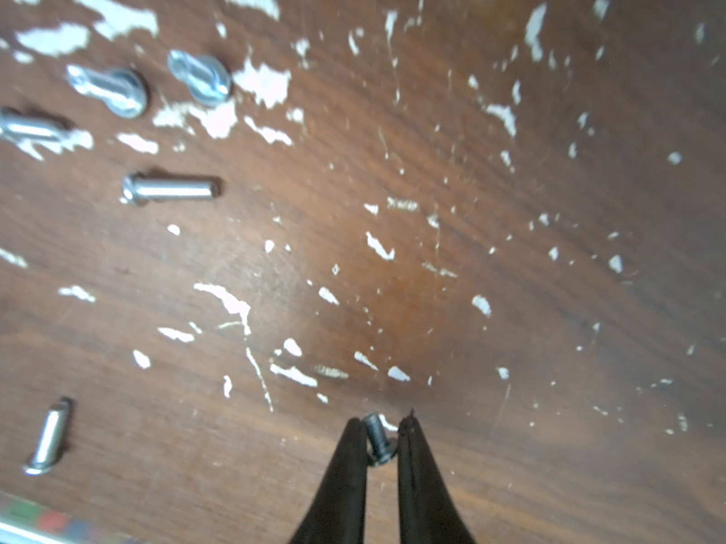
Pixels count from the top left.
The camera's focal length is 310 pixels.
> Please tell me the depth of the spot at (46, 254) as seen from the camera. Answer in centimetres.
Its depth is about 10 centimetres.
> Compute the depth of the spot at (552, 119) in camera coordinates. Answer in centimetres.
It's 9 centimetres away.
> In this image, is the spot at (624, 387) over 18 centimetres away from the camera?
No
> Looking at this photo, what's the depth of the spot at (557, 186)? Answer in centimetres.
Close to 9 centimetres.
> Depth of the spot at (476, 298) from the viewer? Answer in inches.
About 4 inches.
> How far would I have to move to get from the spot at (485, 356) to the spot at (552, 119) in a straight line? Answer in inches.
Around 3 inches.
